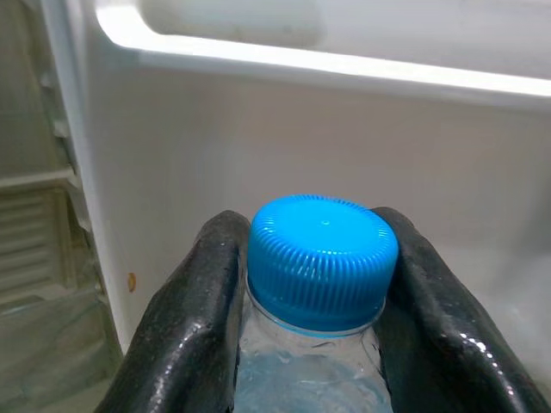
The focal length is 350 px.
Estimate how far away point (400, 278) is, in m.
0.067
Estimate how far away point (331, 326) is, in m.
0.064
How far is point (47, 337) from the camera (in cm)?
50.1
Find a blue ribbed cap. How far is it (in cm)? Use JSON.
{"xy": [324, 253], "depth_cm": 6.2}
